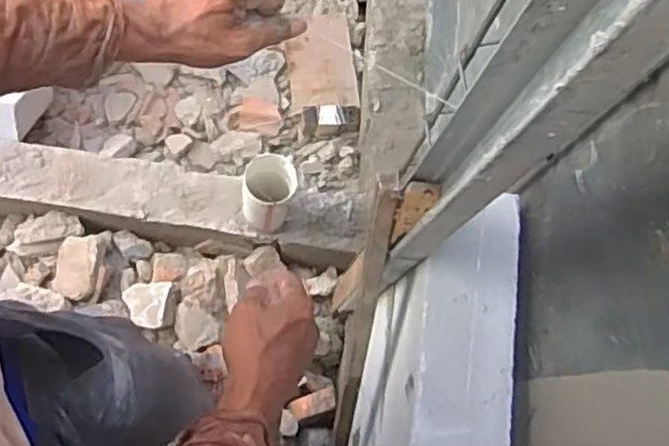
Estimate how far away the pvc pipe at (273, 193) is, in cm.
134.7
